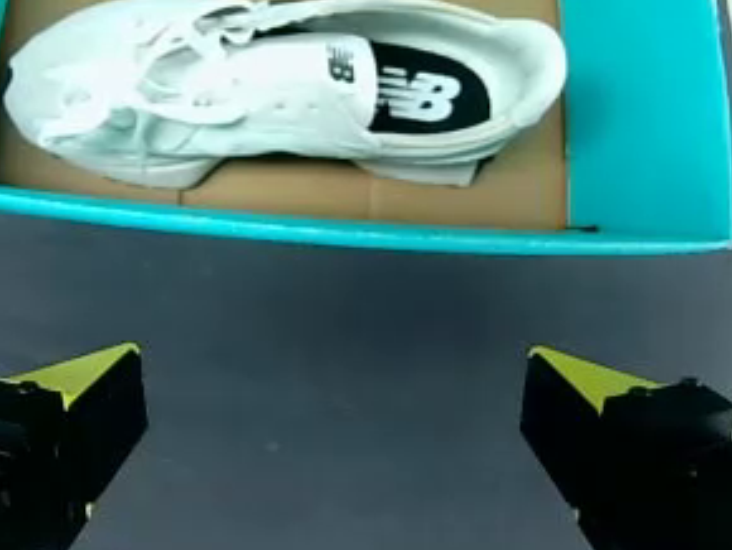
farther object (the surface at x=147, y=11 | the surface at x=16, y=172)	The surface at x=16, y=172.
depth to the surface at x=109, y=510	314 mm.
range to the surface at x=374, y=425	346 mm.
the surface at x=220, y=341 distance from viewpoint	320 mm.
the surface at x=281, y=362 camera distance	329 mm.
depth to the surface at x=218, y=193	300 mm.
